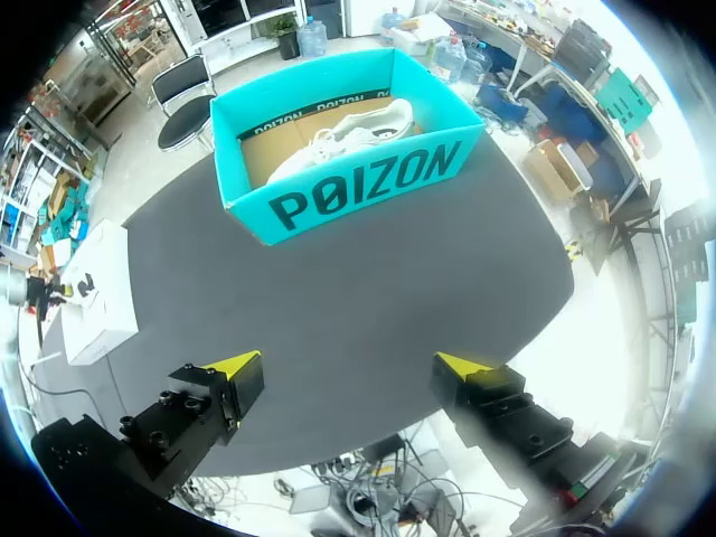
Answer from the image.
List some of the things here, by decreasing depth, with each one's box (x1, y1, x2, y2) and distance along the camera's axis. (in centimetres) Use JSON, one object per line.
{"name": "blue plastic crate", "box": [477, 84, 528, 123], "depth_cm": 123.5}
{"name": "open cardboard box", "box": [211, 49, 484, 245], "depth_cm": 42.2}
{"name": "white sneaker", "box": [267, 98, 413, 183], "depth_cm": 31.3}

